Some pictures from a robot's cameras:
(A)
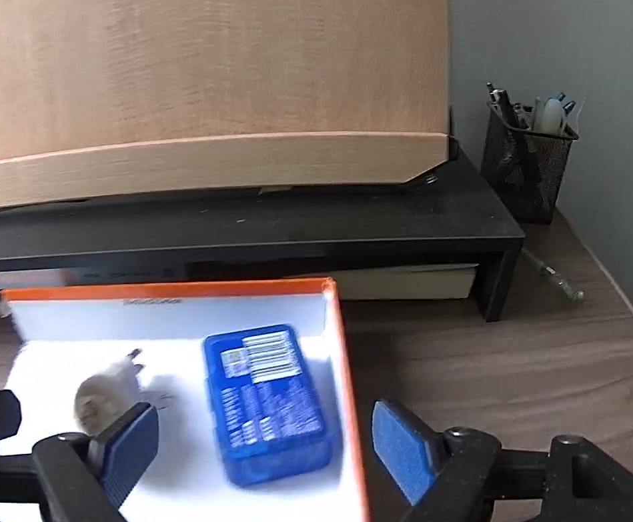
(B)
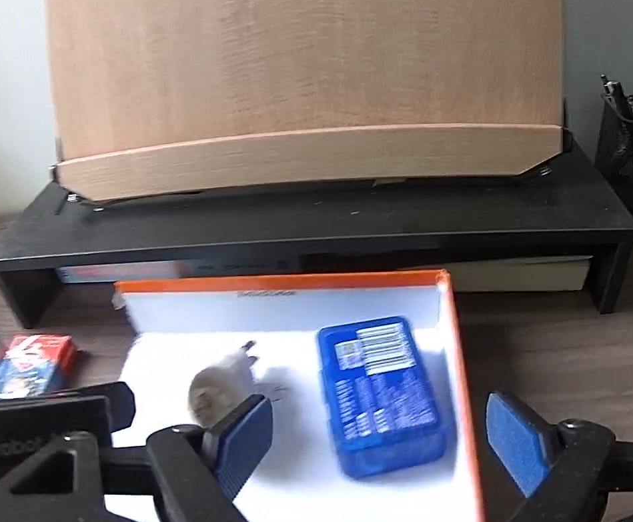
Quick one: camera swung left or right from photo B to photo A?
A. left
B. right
B
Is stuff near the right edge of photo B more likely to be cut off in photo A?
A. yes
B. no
B
